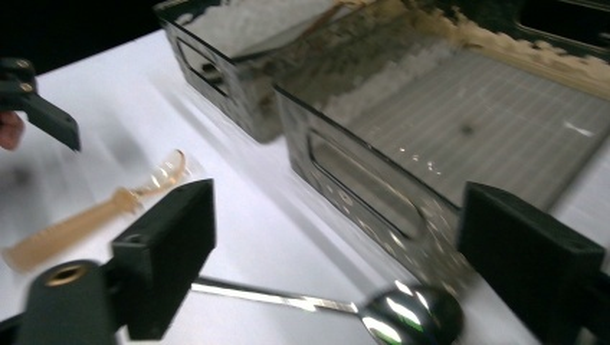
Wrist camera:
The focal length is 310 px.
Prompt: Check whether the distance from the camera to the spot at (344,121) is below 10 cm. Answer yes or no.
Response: No

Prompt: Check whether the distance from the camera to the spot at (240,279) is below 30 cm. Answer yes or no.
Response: Yes

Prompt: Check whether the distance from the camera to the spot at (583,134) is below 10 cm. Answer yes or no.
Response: No

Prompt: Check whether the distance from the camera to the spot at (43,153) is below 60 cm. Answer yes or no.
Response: Yes

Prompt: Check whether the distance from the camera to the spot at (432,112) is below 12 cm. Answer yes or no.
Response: No

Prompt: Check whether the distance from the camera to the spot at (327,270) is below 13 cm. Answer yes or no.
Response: No

